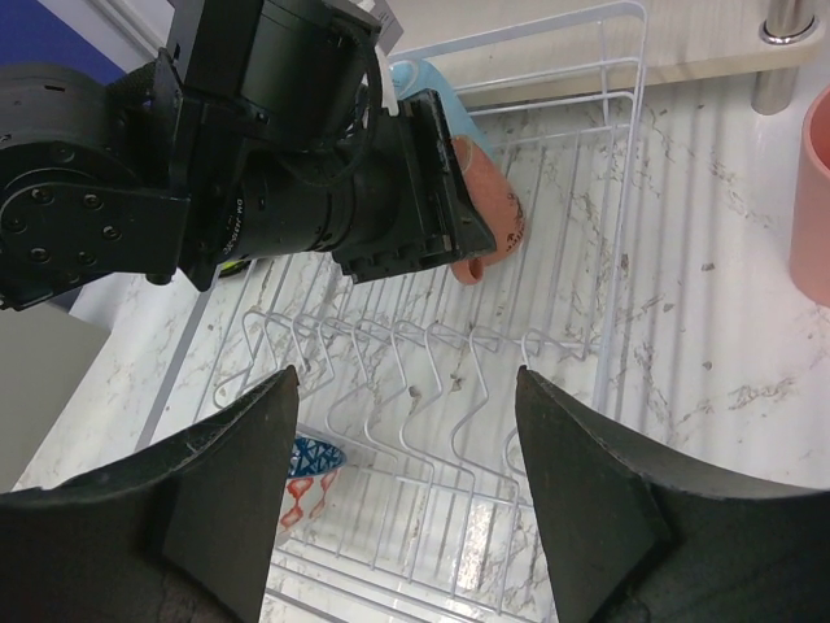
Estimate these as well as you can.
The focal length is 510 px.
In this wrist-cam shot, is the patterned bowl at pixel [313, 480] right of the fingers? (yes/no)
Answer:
No
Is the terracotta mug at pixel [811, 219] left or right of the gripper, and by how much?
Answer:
20.5 centimeters right
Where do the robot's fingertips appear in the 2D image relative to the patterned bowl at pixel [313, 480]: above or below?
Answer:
Above
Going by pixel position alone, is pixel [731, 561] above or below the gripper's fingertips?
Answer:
Below
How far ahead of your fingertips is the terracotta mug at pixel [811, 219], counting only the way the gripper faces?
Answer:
11.8 centimeters
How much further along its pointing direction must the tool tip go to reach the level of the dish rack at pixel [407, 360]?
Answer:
16.4 centimeters
